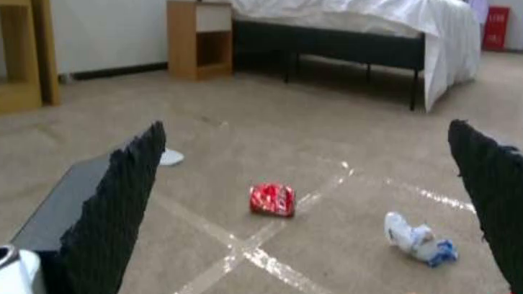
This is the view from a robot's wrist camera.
Q: What's your best estimate of how long the crushed red soda can near [271, 198] is in inches? Leave out the unit.
A: 5.2
Q: Estimate the camera's range to the crushed red soda can near [271, 198]. (Unit: inches) Leave out the unit.
A: 40.3
